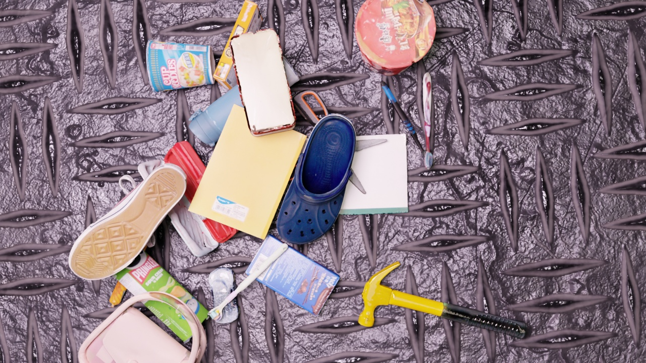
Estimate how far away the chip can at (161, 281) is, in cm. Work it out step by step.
Edges: (121, 270), (191, 336)
Real size across the view ≈ 17.5 cm
Size in the image = sqrt((191 - 121)^2 + (336 - 270)^2) = 96 px
Focal length ≈ 460 px
Distance = focal length * real size / size in the image = 460 * 17.5 / 96 = 83.9 cm
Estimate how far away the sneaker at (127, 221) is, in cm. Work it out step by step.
Edges: (73, 273), (185, 177)
Real size across the view ≈ 24.9 cm
Size in the image = sqrt((185 - 73)^2 + (273 - 177)^2) = 148 px
Distance = focal length * real size / size in the image = 460 * 24.9 / 148 = 77.4 cm
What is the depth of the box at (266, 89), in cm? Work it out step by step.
Edges: (253, 32), (274, 133)
Real size across the view ≈ 17.5 cm
Size in the image = sqrt((274 - 253)^2 + (133 - 32)^2) = 103 px
Distance = focal length * real size / size in the image = 460 * 17.5 / 103 = 78.2 cm
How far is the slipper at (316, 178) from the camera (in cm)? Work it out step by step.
Edges: (342, 115), (294, 243)
Real size across the view ≈ 24.2 cm
Size in the image = sqrt((342 - 294)^2 + (243 - 115)^2) = 137 px
Distance = focal length * real size / size in the image = 460 * 24.2 / 137 = 81.3 cm
